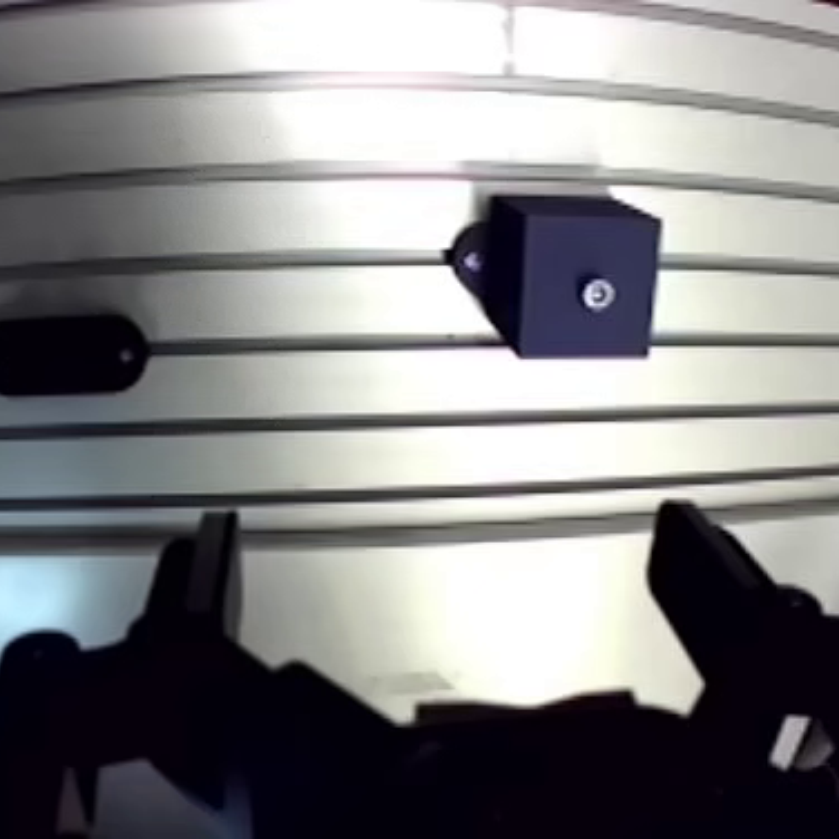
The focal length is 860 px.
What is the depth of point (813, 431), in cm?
52.9
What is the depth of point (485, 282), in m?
0.468
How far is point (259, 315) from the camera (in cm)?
48.5
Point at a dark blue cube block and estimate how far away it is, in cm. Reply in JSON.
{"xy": [576, 271], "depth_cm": 40.6}
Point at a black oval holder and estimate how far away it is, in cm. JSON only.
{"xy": [59, 353], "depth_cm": 47.1}
